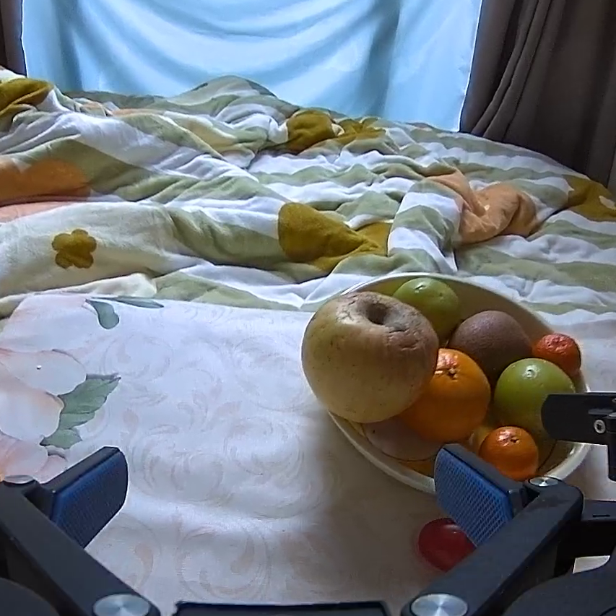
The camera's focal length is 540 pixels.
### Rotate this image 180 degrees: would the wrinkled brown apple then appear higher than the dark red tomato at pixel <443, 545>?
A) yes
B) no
B

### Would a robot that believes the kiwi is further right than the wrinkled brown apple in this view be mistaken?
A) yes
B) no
B

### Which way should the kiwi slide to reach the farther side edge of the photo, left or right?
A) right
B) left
B

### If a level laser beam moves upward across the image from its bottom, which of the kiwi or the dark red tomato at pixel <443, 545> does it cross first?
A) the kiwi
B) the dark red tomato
B

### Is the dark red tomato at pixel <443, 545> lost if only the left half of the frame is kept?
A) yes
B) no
A

